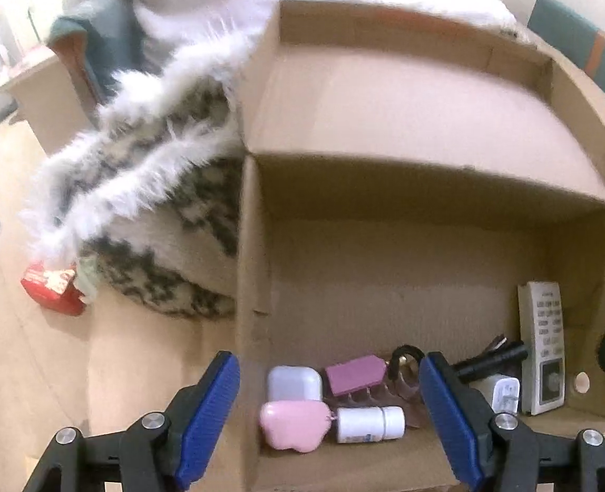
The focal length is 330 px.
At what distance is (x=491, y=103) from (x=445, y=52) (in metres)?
0.084

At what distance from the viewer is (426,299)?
0.829 feet

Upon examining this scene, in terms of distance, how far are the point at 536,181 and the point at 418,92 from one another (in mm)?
107

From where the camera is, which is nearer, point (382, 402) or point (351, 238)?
point (382, 402)

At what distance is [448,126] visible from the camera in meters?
0.190

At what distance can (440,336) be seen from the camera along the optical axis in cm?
24.5

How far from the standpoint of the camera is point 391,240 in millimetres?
264

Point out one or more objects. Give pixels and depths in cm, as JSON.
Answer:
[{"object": "white case", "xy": [294, 383], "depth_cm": 21.6}, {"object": "red box", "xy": [53, 287], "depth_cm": 67.7}, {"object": "pink case", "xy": [291, 425], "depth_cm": 17.9}, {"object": "furry black-and-white blanket", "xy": [158, 185], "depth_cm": 22.8}, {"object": "black flashlight", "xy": [491, 359], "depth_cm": 21.7}, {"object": "white charger", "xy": [504, 394], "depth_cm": 19.6}]

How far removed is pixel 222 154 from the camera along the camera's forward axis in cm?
23.0

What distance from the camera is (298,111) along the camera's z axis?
0.191 meters

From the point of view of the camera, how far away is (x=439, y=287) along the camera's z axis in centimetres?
25.5

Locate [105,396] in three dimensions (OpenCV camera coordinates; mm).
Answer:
(-184, 132, 233)

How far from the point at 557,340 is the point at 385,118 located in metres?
0.246

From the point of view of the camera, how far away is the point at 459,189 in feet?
0.622

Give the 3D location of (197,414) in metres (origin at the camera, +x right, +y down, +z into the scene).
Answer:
(-0.029, 0.045, 0.077)

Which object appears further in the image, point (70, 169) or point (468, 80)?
point (70, 169)

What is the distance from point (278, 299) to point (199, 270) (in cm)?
6.6

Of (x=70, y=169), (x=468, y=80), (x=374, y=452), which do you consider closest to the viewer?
(x=374, y=452)
